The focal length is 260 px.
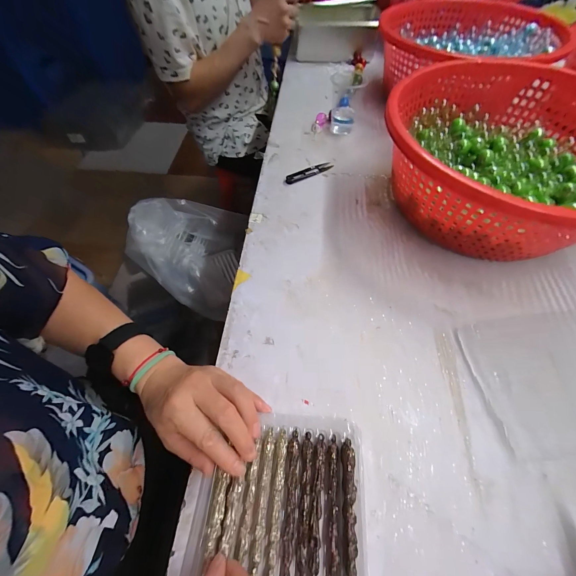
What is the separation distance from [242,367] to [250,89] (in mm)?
844

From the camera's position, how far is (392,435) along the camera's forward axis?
0.881ft

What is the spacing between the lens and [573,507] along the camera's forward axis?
23.7 centimetres

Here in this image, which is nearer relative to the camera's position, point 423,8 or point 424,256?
point 424,256

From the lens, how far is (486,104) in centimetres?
44.9

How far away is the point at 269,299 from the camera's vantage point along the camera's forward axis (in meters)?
0.36

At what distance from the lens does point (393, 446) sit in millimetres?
264

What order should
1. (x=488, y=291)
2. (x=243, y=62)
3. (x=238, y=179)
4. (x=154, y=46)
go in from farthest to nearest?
(x=238, y=179)
(x=243, y=62)
(x=154, y=46)
(x=488, y=291)

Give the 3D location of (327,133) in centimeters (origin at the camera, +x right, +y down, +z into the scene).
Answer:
(8.7, -34.3, 56.5)

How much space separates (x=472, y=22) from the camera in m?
0.66

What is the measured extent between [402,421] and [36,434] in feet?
1.03

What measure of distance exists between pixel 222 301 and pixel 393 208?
1.590 ft

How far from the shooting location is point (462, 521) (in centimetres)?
23.4

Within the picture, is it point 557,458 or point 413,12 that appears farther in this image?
point 413,12

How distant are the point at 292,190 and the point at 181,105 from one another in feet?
1.70

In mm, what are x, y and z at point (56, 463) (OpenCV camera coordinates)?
(-160, 121, 176)

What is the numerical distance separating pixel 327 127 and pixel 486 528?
67.1 centimetres

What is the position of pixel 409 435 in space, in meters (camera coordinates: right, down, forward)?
(0.127, 0.155, 0.269)

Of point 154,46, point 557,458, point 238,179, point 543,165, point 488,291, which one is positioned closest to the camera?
point 557,458

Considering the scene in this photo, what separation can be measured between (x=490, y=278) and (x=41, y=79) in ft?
7.10

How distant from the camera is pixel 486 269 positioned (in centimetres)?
37.5

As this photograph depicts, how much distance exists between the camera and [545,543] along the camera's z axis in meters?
0.22

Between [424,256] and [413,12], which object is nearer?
[424,256]
